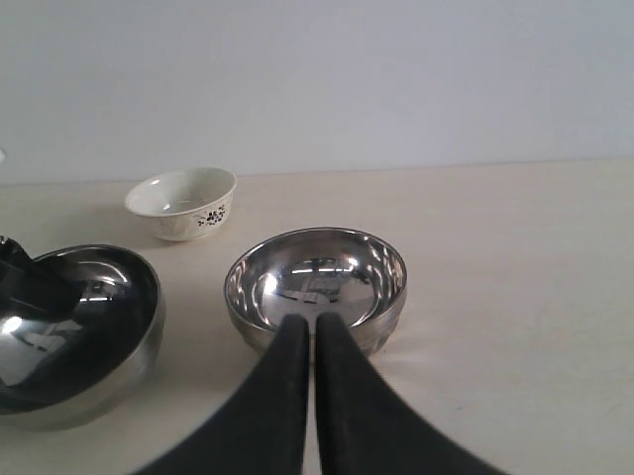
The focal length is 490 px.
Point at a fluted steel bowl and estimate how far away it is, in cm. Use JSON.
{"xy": [311, 272], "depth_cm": 41.1}
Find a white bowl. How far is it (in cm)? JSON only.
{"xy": [181, 202], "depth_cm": 61.2}
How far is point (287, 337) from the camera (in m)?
0.10
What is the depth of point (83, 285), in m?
0.41
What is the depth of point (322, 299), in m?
0.39
